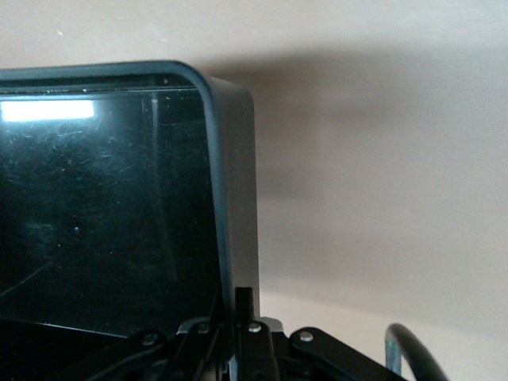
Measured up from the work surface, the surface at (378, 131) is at 0.000 m.
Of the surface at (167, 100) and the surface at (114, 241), the surface at (114, 241) is higher.
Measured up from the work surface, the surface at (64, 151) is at 0.134 m.
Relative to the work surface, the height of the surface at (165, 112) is 0.116 m.
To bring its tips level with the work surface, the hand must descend 0.168 m.
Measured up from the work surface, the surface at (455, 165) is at 0.000 m.
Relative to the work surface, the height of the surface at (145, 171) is 0.122 m.
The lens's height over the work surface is 0.277 m.
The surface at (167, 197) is 0.121 m above the work surface.
